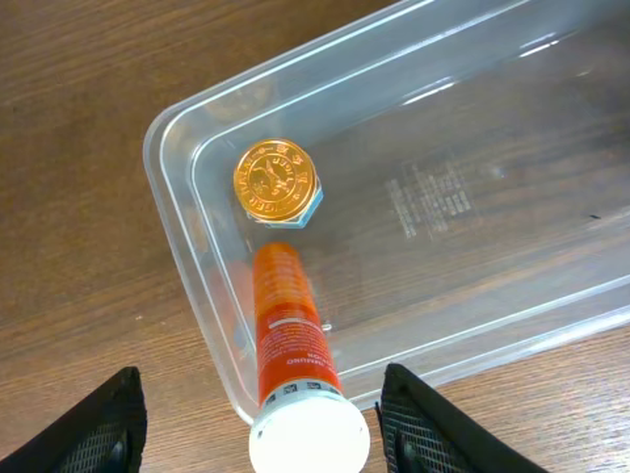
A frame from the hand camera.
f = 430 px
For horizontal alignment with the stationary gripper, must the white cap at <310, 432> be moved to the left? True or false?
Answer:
True.
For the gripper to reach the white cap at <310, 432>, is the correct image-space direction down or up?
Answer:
Down.
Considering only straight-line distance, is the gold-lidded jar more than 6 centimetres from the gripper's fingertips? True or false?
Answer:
True.
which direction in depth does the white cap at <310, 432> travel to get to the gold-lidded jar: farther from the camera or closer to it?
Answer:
Farther.
